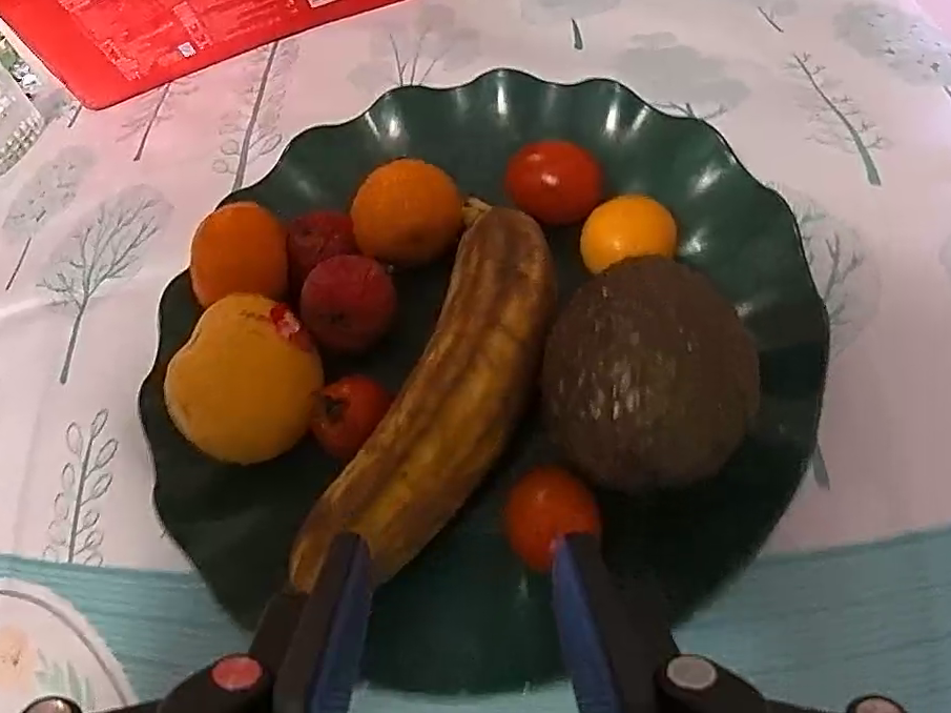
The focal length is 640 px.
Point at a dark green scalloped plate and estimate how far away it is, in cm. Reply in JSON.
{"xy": [732, 164], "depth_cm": 21.1}
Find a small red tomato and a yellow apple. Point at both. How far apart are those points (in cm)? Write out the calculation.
Small red tomato: at (549, 511), depth ~ 17.2 cm
Yellow apple: at (244, 385), depth ~ 18.6 cm
Offset across the image ~ 9.6 cm
Depth offset = 18.6 - 17.2 = 1.4 cm
Straight-line distance = sqrt(offset across the image**2 + depth offset**2) = sqrt(9.6**2 + 1.4**2) = 9.7 cm
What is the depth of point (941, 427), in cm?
17.6
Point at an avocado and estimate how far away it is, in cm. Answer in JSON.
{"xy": [654, 374], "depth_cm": 15.3}
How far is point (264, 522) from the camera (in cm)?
20.1
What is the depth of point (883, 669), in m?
0.15
